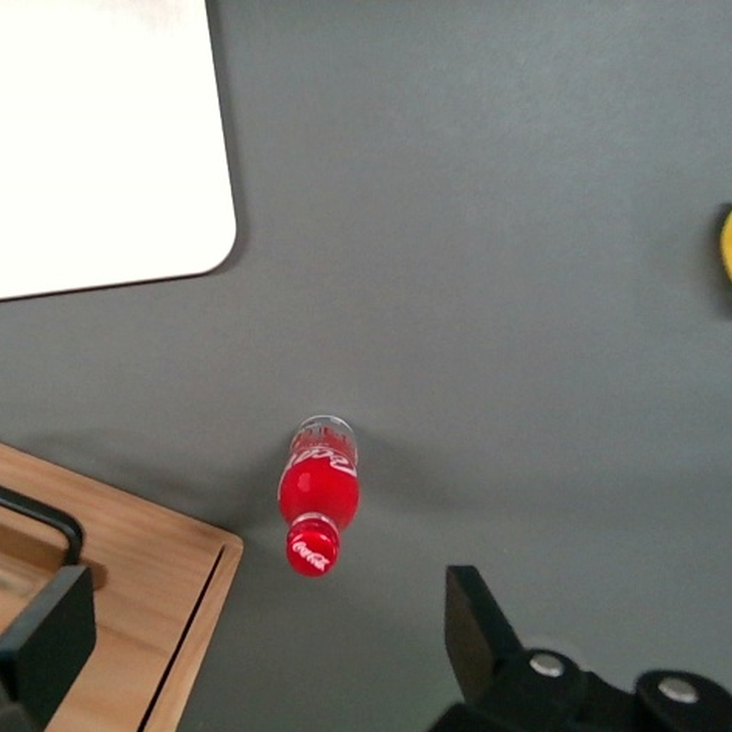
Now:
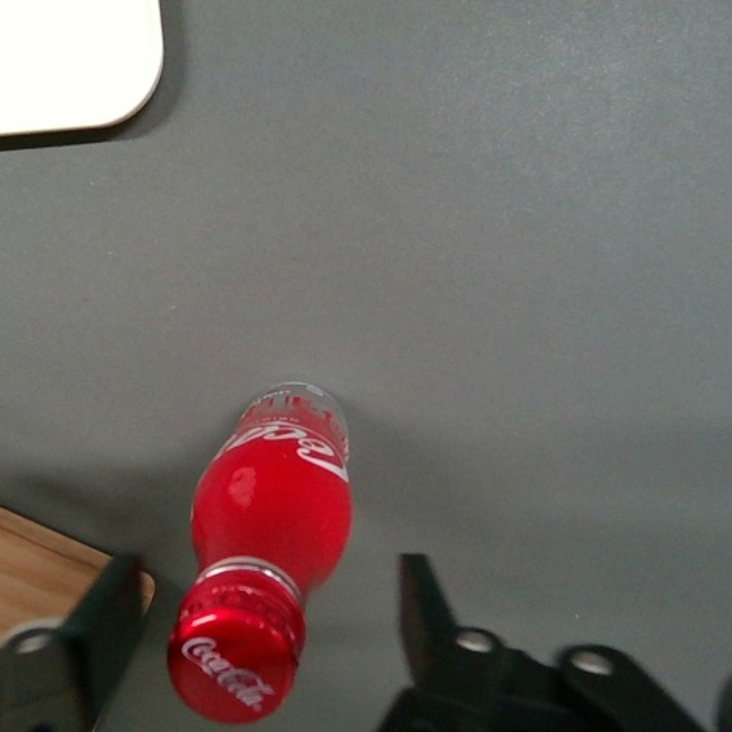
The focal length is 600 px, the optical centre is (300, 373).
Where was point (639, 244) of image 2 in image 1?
[528, 322]
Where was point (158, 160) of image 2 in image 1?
[233, 287]
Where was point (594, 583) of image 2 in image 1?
[515, 530]
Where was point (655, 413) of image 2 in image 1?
[545, 423]
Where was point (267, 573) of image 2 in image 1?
[322, 518]
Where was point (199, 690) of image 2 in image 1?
[299, 563]
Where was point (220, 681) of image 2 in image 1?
[308, 559]
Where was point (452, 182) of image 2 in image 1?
[411, 291]
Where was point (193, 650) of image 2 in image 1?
[297, 547]
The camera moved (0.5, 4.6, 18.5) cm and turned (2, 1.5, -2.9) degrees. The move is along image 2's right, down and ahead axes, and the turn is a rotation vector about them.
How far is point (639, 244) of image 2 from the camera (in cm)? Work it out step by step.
Match in image 1: (528, 322)
Lens distortion: small
Corrected for the turn = (528, 322) rotated by (-2, -1.5, 2.9) degrees = (511, 354)
Parallax in x = 511 − 639 = -128 px
Pixels from centre = 511 − 300 = 211 px
Depth = (focal length × move right − pixels from centre × move ahead) / parallax = (600 × 0.5 − 211 × 18.5) / (-128) = (300 − 3903.5) / (-128) = -3603.5 / (-128) = 28.2 cm
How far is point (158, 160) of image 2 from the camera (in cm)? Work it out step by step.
Match in image 1: (233, 287)
Lens distortion: small
Corrected for the turn = (233, 287) rotated by (-2, -1.5, 2.9) degrees = (221, 304)
Parallax in y = 304 − 160 = 144 px
Pixels from centre = 304 − 373 = -69 px
Depth = (focal length × move down − pixels from centre × move ahead) / parallax = (600 × 4.6 − (-69) × 18.5) / 144 = (2760 − (-1276.5)) / 144 = 4036.5 / 144 = 28.0 cm
